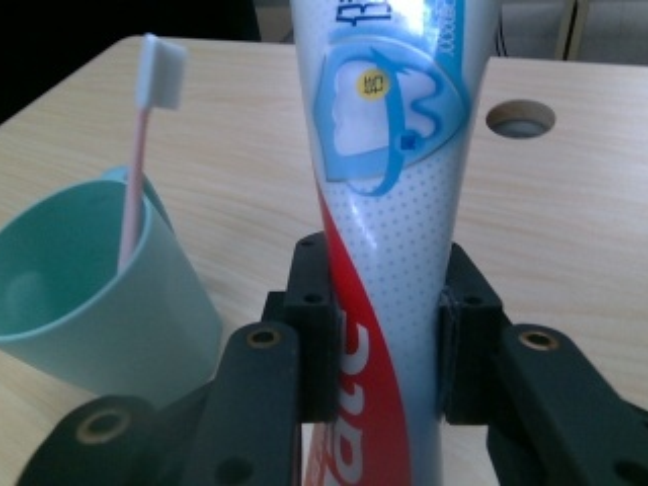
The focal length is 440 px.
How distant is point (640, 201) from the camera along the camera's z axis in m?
0.257

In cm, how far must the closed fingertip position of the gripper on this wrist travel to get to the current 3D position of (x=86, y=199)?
17.2

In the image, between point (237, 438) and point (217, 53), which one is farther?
point (217, 53)

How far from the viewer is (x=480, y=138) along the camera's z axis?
0.321m

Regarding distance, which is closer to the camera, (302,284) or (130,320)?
(302,284)

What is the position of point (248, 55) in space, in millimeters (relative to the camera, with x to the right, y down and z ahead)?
(-84, -209, 492)

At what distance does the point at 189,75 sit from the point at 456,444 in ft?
1.497

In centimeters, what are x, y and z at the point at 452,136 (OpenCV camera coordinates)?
(2.2, -1.8, 7.5)

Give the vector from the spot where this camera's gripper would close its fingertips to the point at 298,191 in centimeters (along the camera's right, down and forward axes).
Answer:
(-3.0, -4.5, 21.7)

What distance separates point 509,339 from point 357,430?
3.2 cm

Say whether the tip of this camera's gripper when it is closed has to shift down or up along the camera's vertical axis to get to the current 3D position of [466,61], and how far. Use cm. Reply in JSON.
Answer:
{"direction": "up", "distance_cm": 3.6}

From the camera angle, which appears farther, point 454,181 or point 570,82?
point 570,82

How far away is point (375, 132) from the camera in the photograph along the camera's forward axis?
0.073 m

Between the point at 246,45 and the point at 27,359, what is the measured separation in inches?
17.15

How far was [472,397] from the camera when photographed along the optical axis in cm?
7.9

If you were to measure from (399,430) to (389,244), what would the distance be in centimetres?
3.4

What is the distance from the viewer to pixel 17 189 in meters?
0.421

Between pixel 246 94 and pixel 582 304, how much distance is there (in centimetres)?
35.0

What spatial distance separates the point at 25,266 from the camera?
21.6 cm

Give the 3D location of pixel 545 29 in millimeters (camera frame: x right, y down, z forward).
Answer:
(629, -606, 1222)

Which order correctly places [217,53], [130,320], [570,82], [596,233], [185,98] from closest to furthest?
1. [130,320]
2. [596,233]
3. [570,82]
4. [185,98]
5. [217,53]

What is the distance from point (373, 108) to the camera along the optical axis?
0.072 metres

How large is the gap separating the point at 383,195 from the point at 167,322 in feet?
0.503

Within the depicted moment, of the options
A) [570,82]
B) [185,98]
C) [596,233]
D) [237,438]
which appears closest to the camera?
[237,438]

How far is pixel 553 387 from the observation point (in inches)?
2.34

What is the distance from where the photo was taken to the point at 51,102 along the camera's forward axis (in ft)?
1.735

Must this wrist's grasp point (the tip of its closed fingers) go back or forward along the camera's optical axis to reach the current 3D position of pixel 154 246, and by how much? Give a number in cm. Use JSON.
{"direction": "forward", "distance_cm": 7.4}
